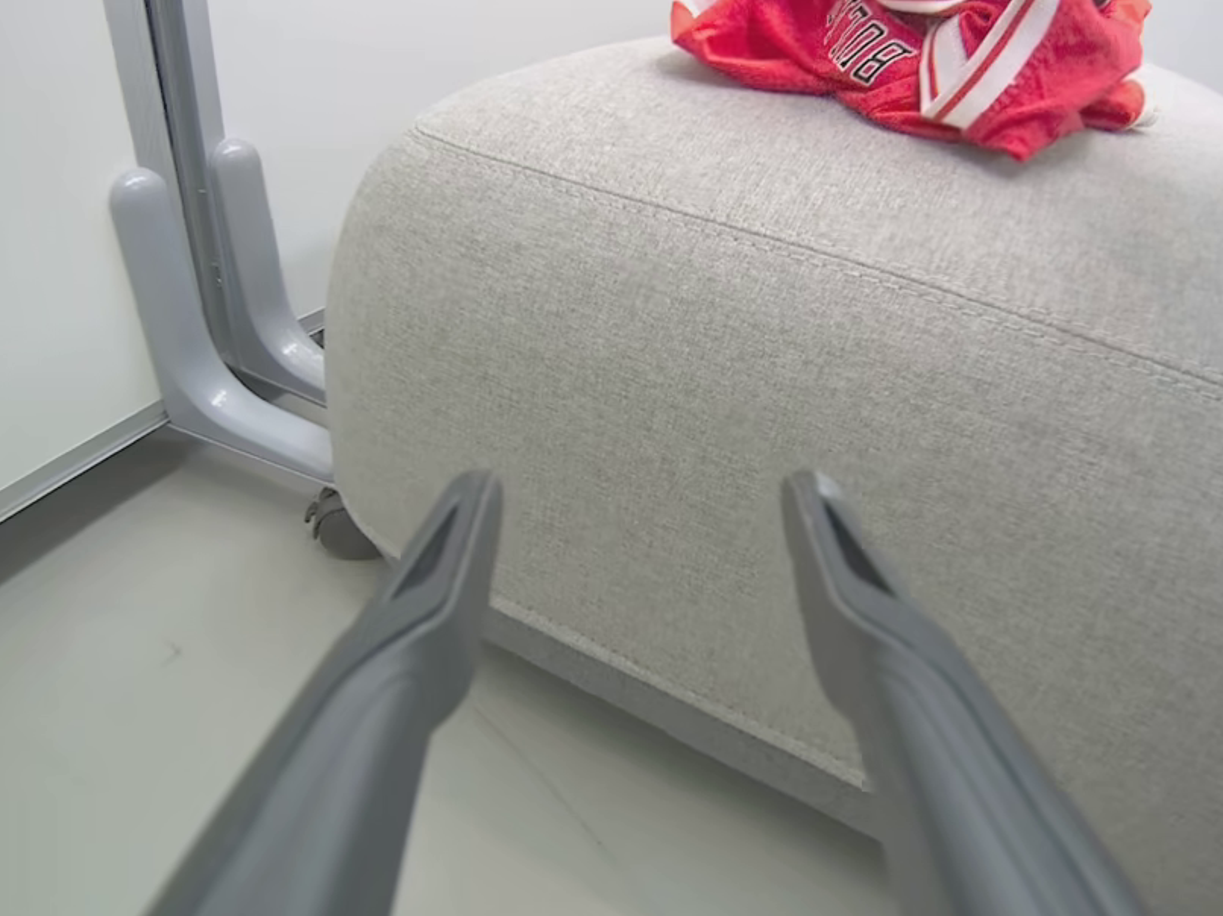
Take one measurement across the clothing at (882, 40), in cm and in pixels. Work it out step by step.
Actual size ≈ 19.2 cm
Opposite edges: (671, 40), (1140, 40)
Apparent size = 1140 - 671 = 469 px
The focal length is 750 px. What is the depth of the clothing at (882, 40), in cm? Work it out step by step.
Distance = focal length × actual size / apparent size = 750 × 19.2 / 469 = 30.7 cm
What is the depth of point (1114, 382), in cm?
23.0
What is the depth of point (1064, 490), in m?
0.235
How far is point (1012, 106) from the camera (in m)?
0.271
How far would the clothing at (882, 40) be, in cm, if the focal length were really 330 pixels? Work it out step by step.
Distance = focal length × actual size / apparent size = 330 × 19.2 / 469 = 13.5 cm
